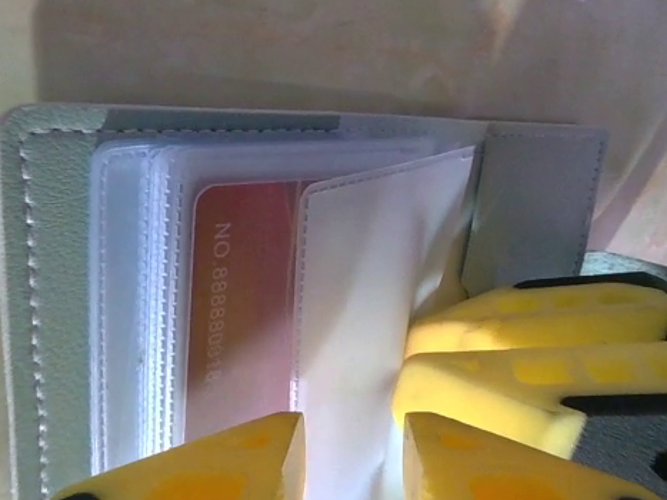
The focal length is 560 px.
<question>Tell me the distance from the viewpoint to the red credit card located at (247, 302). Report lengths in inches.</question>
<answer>About 3.7 inches</answer>
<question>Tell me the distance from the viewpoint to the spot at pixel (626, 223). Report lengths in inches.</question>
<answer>About 8.1 inches</answer>
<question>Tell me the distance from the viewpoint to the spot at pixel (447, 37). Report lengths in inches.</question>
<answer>About 4.8 inches</answer>
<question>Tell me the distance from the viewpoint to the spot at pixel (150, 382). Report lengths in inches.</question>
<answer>About 3.5 inches</answer>
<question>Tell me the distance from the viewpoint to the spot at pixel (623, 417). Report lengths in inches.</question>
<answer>About 3.5 inches</answer>
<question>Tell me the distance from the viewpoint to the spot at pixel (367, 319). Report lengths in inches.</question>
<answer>About 4.5 inches</answer>
